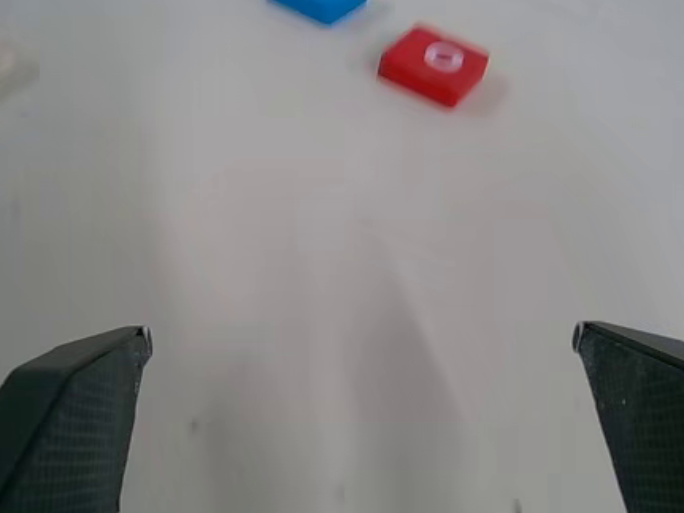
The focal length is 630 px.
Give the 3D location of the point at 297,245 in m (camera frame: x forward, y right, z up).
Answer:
(0.183, -0.013, 0.003)

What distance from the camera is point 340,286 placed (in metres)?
0.174

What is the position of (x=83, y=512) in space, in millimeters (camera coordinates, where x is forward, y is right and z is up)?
(73, -31, -31)

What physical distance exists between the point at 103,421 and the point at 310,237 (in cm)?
10.9

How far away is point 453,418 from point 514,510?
0.082 ft

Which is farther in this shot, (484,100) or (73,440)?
(484,100)

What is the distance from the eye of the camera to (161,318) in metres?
0.162

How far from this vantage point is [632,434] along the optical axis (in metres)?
0.086

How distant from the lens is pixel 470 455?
14.3 cm

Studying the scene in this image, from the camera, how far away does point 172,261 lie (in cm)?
17.5

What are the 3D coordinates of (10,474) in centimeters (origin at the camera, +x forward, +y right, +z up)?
(5.9, -3.2, -2.1)

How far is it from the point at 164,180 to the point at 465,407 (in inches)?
4.48

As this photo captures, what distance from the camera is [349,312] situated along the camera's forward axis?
0.168 m

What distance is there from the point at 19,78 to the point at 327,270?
0.134 m

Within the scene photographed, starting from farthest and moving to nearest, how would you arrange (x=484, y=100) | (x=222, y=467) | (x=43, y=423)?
(x=484, y=100) → (x=222, y=467) → (x=43, y=423)

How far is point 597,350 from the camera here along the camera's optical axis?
98 mm

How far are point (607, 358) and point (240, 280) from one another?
0.104 meters

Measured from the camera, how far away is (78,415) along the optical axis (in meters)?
0.073

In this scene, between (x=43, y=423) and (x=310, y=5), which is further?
(x=310, y=5)

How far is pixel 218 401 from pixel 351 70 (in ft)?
0.491

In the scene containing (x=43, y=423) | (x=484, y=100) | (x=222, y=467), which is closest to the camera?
(x=43, y=423)

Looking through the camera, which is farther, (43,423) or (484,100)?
(484,100)

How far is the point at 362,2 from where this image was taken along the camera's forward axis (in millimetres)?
279
